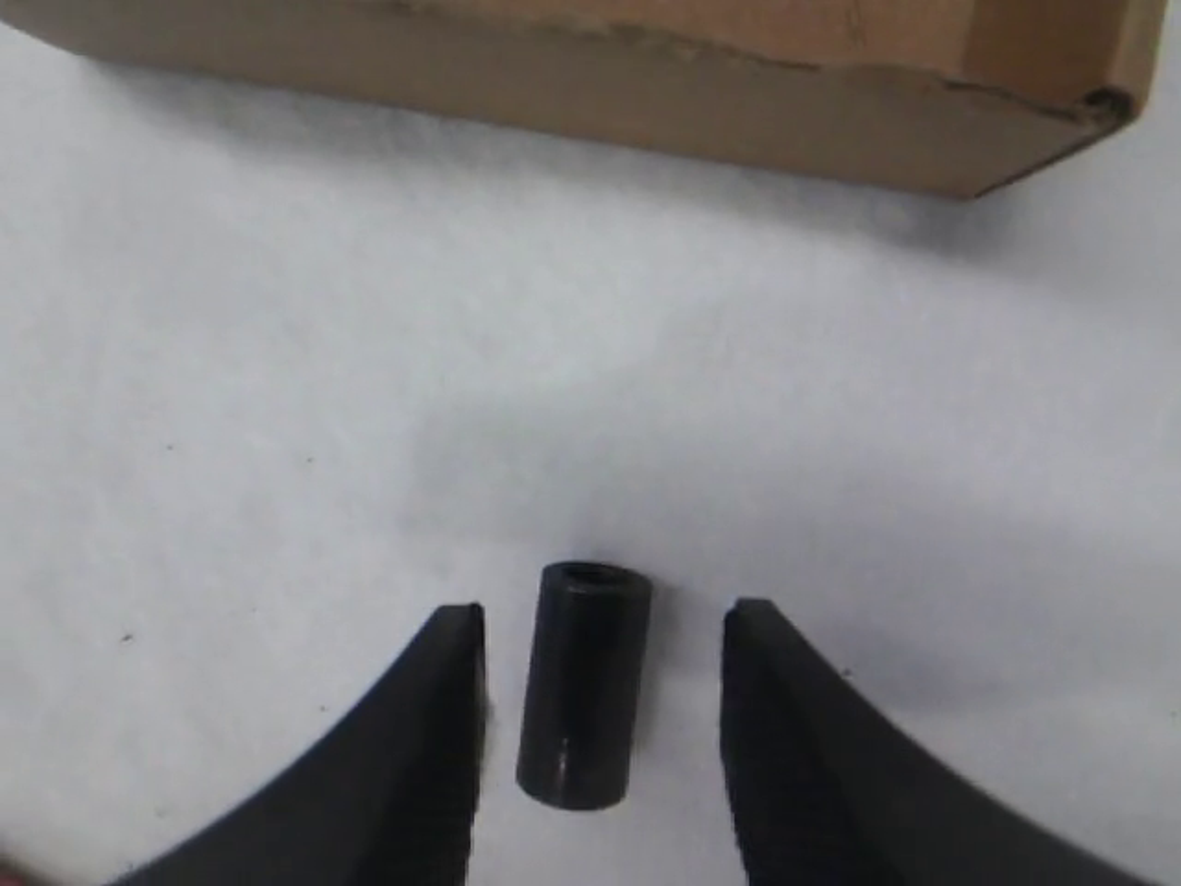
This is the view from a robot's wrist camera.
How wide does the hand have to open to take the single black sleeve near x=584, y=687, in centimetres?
1.8 centimetres

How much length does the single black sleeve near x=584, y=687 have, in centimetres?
3.8 centimetres

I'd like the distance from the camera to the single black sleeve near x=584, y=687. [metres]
0.141 metres

